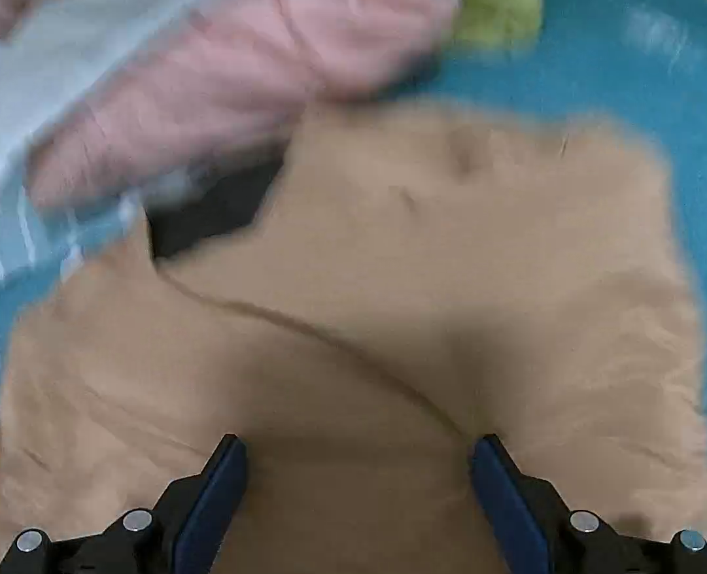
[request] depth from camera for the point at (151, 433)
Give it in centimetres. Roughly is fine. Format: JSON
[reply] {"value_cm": 14}
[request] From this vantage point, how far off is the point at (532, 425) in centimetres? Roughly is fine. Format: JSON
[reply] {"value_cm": 11}
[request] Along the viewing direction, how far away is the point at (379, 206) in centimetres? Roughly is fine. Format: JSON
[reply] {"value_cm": 16}
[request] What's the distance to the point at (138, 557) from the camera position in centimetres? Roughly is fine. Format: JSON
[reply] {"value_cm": 6}
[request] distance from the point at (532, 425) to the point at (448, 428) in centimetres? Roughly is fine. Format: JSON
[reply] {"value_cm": 3}
